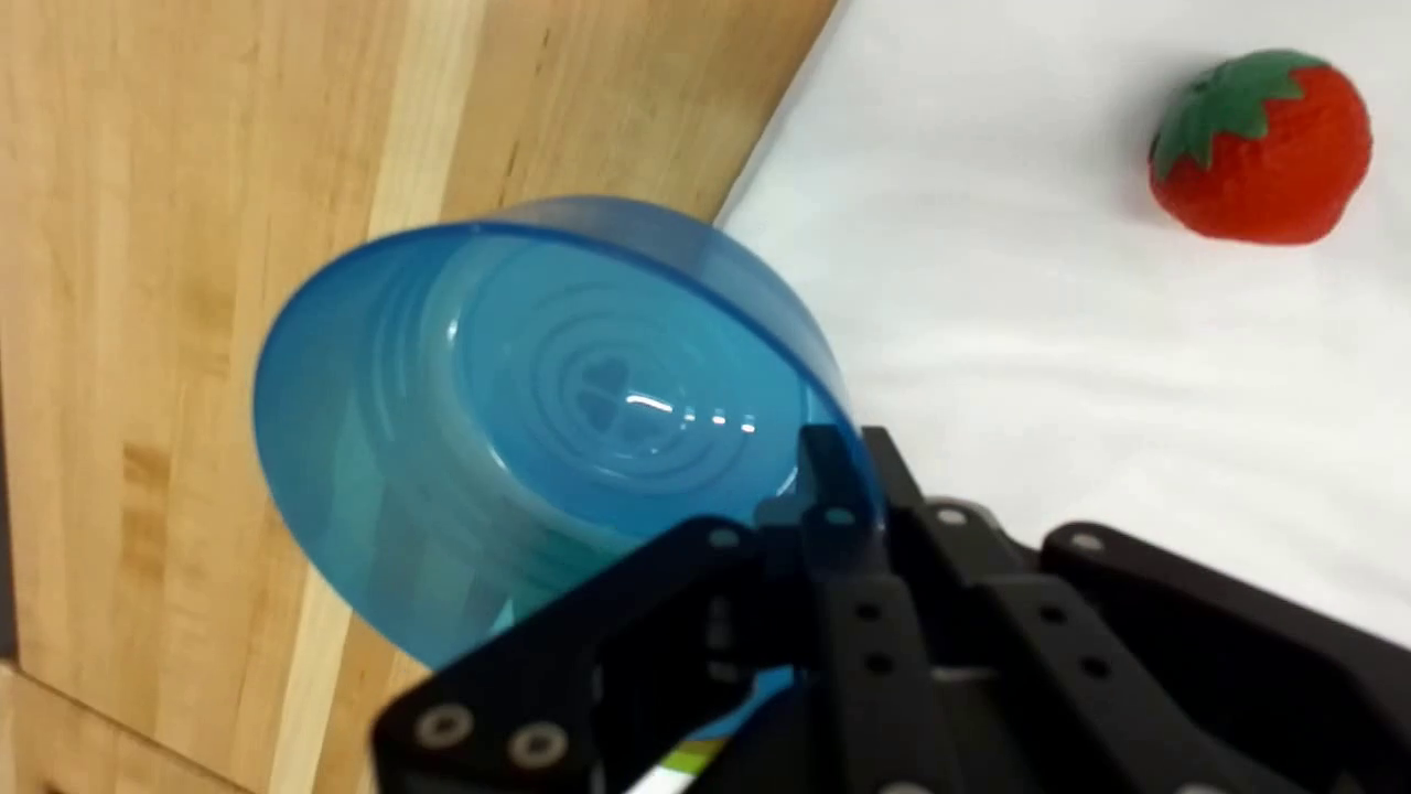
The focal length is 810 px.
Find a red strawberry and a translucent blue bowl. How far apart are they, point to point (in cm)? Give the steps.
Red strawberry: at (1261, 150), depth ≈ 19.2 cm
Translucent blue bowl: at (546, 376), depth ≈ 20.3 cm
Gap in the image plane ≈ 18.0 cm
Depth gap = 20.3 − 19.2 = 1.1 cm
Distance = √(gap in the image plane² + depth gap²) = √(18.0² + 1.1²) = 18.0 cm
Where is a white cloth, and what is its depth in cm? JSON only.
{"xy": [1124, 373], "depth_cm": 25.4}
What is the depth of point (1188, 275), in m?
0.239
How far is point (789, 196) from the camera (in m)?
0.259
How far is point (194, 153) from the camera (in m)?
0.315
